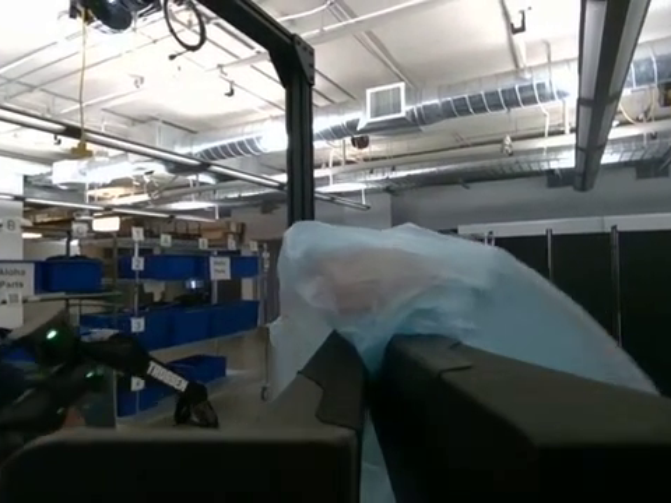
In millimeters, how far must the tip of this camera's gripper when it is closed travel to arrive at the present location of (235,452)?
75

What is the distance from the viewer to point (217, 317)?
175.66 inches

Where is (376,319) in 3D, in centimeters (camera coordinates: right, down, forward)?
(0.8, 1.4, 9.5)

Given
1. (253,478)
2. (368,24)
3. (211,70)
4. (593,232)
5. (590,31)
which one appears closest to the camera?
(253,478)

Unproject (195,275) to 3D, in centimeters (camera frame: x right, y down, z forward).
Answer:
(-128.9, 22.4, 406.5)

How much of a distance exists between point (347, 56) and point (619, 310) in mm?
3194

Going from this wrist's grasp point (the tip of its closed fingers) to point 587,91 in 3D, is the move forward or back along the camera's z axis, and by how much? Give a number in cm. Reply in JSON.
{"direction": "forward", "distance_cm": 241.4}

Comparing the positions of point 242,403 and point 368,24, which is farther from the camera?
point 242,403

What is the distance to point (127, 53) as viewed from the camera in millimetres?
3420

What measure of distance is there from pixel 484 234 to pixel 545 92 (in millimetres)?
1589

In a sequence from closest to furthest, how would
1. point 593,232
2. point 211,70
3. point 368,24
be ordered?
point 368,24, point 211,70, point 593,232

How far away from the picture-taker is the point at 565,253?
443.5 cm

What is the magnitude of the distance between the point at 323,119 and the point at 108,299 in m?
2.587

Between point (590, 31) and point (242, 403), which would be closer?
point (590, 31)

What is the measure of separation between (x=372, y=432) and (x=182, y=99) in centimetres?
472.3

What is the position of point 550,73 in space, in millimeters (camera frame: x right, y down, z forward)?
(1718, -1432, 3688)

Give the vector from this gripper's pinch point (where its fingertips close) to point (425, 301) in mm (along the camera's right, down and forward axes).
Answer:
(13, -9, -12)

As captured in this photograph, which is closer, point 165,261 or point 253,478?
point 253,478

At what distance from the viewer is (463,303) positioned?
9.9cm

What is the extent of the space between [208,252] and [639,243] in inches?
155.05

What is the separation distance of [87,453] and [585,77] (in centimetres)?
281.2

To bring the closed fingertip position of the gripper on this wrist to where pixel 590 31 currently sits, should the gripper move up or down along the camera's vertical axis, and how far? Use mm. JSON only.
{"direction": "up", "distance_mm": 928}

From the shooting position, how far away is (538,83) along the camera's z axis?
3.723 meters

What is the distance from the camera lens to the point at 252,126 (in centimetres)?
478.9

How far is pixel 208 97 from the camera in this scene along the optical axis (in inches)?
168.25

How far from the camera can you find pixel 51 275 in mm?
3016

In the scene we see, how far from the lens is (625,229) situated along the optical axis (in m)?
4.235
